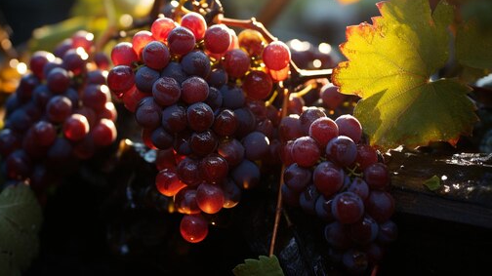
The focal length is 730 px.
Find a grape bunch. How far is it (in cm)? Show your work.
Position in the image: (199, 109)
Endpoints: (187, 14), (205, 236)
Span in the image = sqrt((205 - 187)^2 + (236 - 14)^2) = 223 px
True span: about 13.7 cm
Depth = focal length * true span / span in the image = 730 * 13.7 / 223 = 44.8 cm
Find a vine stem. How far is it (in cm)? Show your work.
Position in the image: (280, 185)
Endpoints: (270, 256), (286, 88)
Span in the image = sqrt((286 - 270)^2 + (256 - 88)^2) = 169 px
True span: about 11.1 cm
Depth = focal length * true span / span in the image = 730 * 11.1 / 169 = 47.9 cm
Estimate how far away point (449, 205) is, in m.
0.436
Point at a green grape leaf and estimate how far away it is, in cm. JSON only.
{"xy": [404, 74], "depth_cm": 45.6}
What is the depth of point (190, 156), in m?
0.445
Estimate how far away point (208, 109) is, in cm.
43.3
